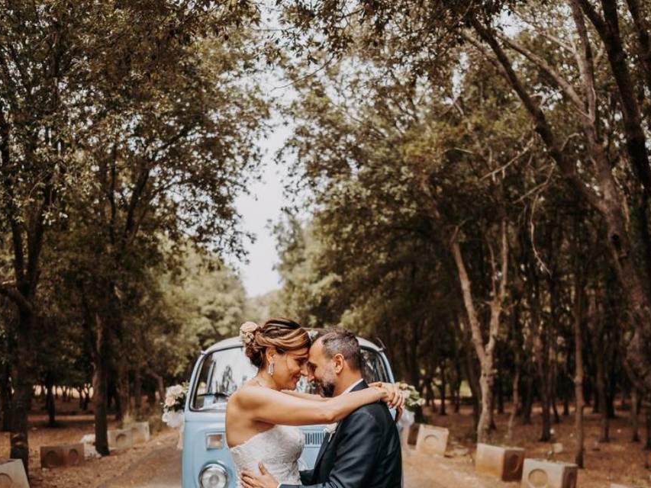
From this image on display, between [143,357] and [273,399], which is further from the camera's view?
[143,357]

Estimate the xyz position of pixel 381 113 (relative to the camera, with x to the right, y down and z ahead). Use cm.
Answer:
(143, -331, 2039)

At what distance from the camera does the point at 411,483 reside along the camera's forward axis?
1490 cm

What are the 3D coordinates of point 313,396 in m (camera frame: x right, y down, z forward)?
(-0.07, 0.82, 4.34)

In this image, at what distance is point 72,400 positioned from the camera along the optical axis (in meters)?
76.8

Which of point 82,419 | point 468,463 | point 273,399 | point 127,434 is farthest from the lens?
point 82,419

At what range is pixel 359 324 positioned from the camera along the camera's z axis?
33249 mm

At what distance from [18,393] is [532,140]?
10302 mm

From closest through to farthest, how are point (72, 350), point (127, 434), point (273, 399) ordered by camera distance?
point (273, 399)
point (127, 434)
point (72, 350)

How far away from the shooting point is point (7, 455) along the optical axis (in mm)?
22801

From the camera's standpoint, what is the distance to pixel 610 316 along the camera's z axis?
29.0 m

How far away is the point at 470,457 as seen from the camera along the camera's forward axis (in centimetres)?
2028

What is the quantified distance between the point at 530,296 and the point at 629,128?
1563cm

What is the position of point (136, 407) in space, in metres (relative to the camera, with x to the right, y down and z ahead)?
(-9.24, 7.99, 39.41)

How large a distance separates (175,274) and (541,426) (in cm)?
1859

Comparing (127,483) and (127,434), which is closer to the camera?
(127,483)

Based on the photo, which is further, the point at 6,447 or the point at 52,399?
the point at 52,399

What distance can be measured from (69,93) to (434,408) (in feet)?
130

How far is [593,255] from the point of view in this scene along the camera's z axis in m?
21.5

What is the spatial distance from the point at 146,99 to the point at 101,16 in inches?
199

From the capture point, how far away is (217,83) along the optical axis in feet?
63.2

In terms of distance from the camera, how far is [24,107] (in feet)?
40.8

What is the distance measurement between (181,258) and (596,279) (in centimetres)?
1304
